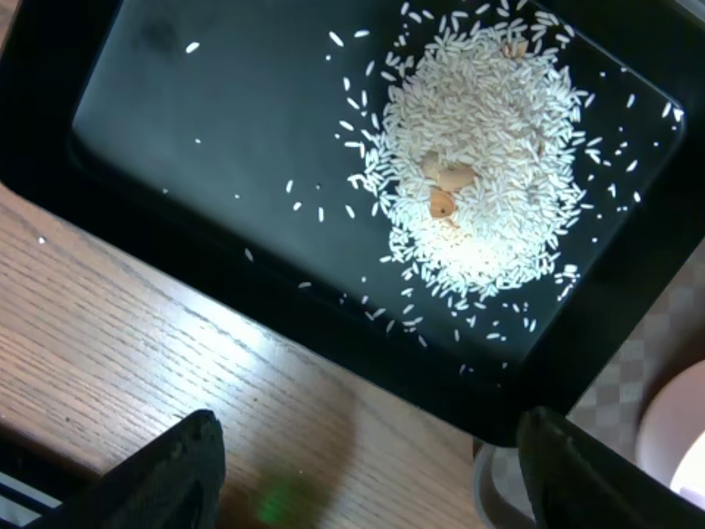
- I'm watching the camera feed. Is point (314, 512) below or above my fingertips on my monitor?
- Point (314, 512) appears below the fingertips in the frame.
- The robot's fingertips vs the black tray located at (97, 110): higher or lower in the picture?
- In the picture, the robot's fingertips appear lower than the black tray located at (97, 110).
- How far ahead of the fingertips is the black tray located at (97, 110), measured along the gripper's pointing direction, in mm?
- Still 151 millimetres.
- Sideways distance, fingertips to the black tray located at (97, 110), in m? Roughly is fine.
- Roughly 0.12 metres left.
